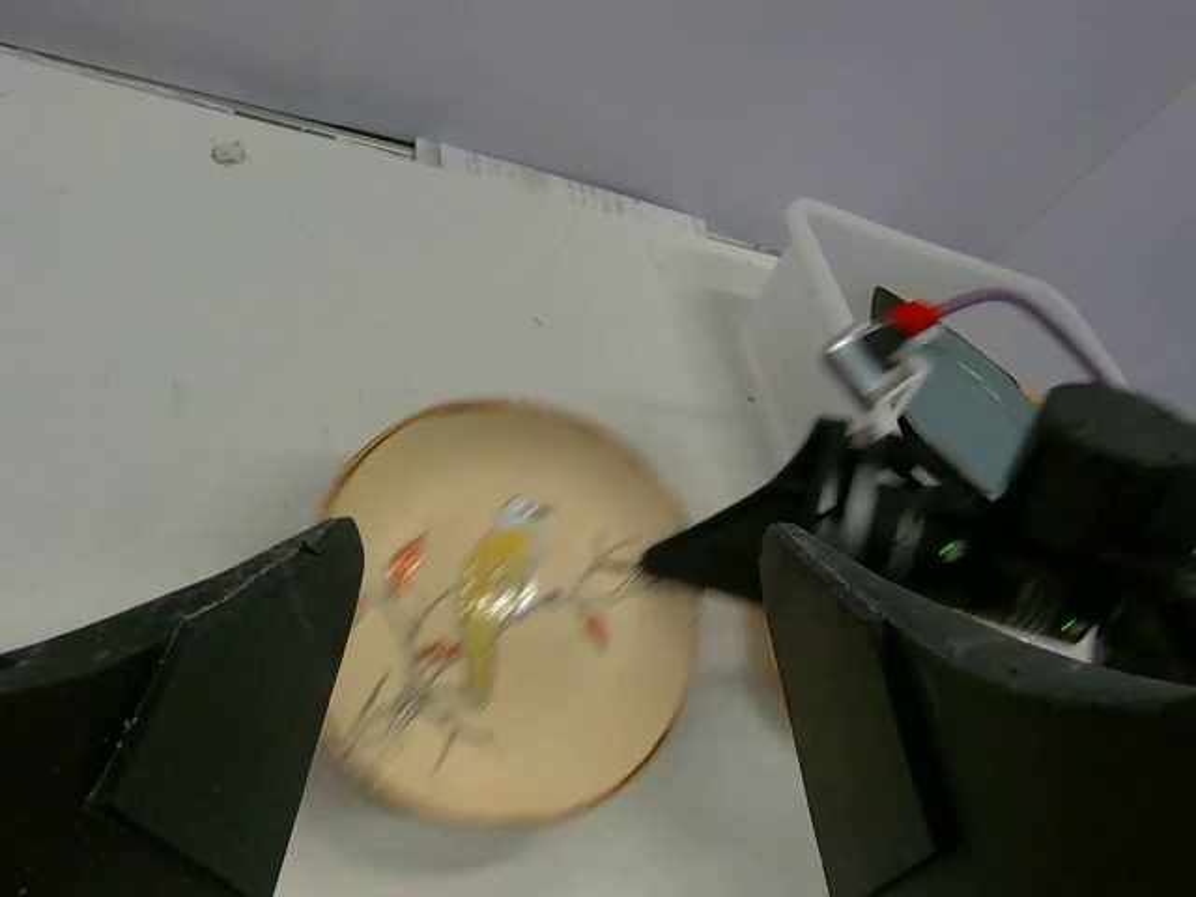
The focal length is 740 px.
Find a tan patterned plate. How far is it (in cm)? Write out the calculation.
Location: (516, 673)
Edge pixels: (508, 402), (512, 822)
Span in the image = sqrt((512 - 508)^2 + (822 - 402)^2) = 420 px
Actual span: about 19.6 cm
Distance from the camera = focal length * actual span / span in the image = 740 * 19.6 / 420 = 34.5 cm
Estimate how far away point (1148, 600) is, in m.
0.298
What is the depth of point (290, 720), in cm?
11.7
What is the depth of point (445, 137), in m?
0.692
